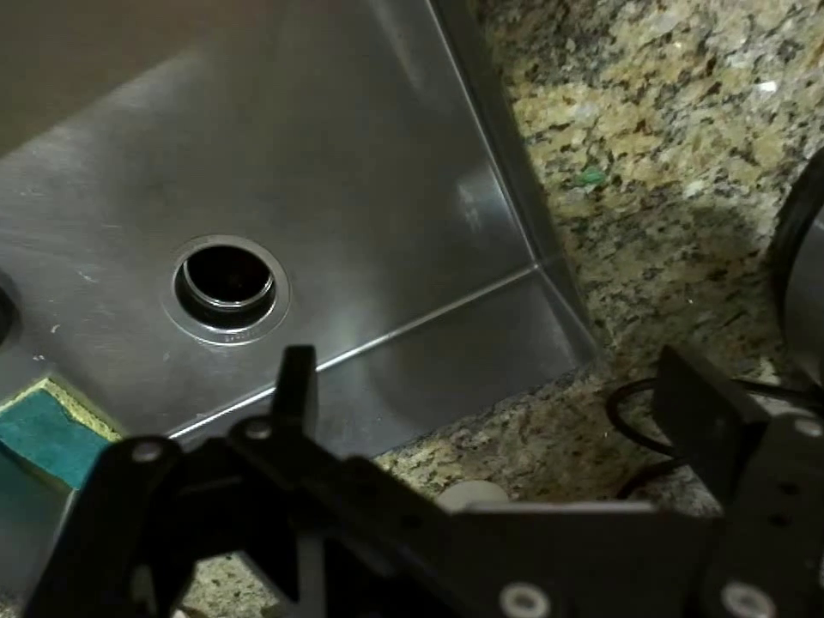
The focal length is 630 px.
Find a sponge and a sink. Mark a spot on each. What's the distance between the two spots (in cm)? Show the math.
Sponge: at (47, 438), depth ~ 60.6 cm
Sink: at (352, 172), depth ~ 54.2 cm
Offset in the image plane ~ 38.2 cm
Depth offset = 60.6 - 54.2 = 6.4 cm
Total distance = sqrt(offset in the image plane**2 + depth offset**2) = sqrt(38.2**2 + 6.4**2) = 38.7 cm
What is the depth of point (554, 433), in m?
0.477
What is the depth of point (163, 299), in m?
0.578
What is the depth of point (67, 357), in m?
0.592
